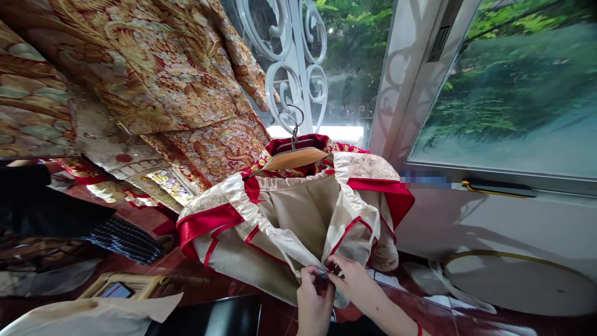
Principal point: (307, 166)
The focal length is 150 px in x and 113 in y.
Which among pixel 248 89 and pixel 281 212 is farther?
pixel 248 89

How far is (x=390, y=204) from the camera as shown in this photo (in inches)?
17.09

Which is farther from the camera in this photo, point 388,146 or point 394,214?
point 388,146

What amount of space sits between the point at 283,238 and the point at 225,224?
117mm

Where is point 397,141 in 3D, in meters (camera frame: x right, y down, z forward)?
(0.340, -0.125, 0.563)

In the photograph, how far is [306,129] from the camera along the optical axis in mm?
339

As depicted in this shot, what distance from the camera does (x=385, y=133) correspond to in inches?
22.07

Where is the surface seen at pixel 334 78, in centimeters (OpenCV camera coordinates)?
(9.1, -38.9, 49.9)

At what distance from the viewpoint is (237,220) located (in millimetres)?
255

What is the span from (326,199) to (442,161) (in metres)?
0.54

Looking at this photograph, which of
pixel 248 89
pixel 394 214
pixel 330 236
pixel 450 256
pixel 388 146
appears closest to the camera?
pixel 330 236

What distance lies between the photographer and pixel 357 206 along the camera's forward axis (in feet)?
0.93

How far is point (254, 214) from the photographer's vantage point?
238mm

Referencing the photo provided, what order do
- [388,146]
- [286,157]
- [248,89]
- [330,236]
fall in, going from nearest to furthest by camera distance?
[286,157] → [330,236] → [248,89] → [388,146]

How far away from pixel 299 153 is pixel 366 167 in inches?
6.52

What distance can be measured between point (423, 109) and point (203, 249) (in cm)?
71.4

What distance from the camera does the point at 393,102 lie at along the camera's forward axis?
1.552 feet

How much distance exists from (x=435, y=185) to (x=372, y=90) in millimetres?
562

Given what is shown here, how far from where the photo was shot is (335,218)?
12.60 inches

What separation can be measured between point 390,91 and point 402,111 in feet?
0.31

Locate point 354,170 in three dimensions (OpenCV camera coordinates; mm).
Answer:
(102, 11, 320)

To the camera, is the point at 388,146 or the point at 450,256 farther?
the point at 450,256

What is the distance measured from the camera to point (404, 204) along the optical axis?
39.9cm
